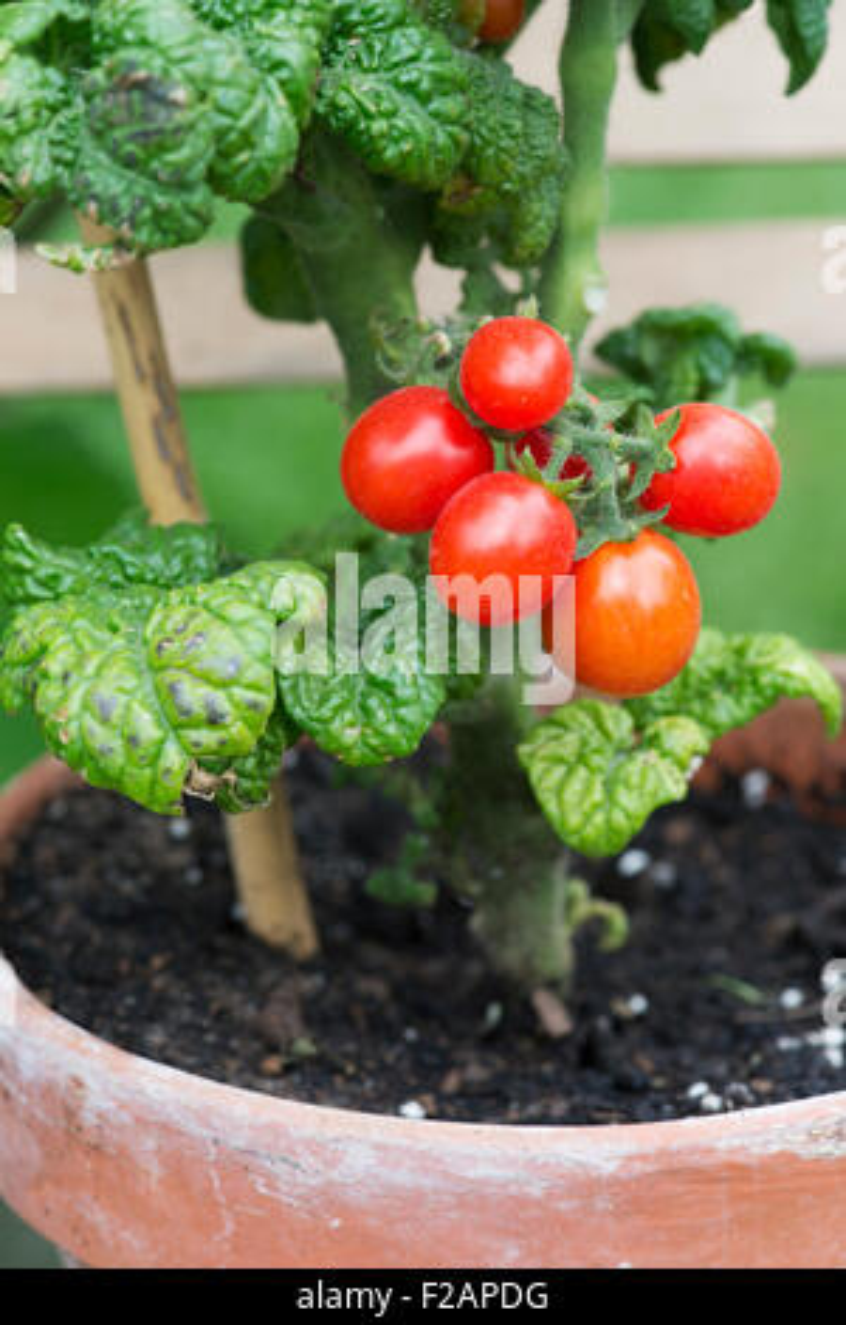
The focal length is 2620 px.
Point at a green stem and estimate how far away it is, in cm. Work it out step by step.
Location: (506, 844)
Opposite edges: (472, 700), (534, 988)
Size in the image = sqrt((534 - 472)**2 + (988 - 700)**2) = 295 px
Real size ~ 6.3 cm
Depth = focal length * real size / size in the image = 2620 * 6.3 / 295 = 56.0 cm
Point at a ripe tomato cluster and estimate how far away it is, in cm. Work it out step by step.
Location: (540, 525)
Opposite edges: (365, 418), (692, 570)
Size in the image = sqrt((692 - 365)**2 + (570 - 418)**2) = 361 px
Real size ~ 6.3 cm
Depth = focal length * real size / size in the image = 2620 * 6.3 / 361 = 45.7 cm
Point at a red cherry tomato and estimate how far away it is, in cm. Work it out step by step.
Location: (633, 615)
Opposite edges: (604, 692), (661, 534)
Size in the image = sqrt((661 - 604)**2 + (692 - 534)**2) = 168 px
Real size ~ 2.9 cm
Depth = focal length * real size / size in the image = 2620 * 2.9 / 168 = 45.2 cm
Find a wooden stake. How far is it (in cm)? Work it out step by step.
Location: (176, 506)
Opposite edges: (86, 218), (300, 957)
Size in the image = sqrt((300 - 86)**2 + (957 - 218)**2) = 769 px
Real size ~ 16.2 cm
Depth = focal length * real size / size in the image = 2620 * 16.2 / 769 = 55.2 cm
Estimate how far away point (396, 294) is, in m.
0.507
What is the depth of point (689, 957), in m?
0.611
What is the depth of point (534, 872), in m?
0.563
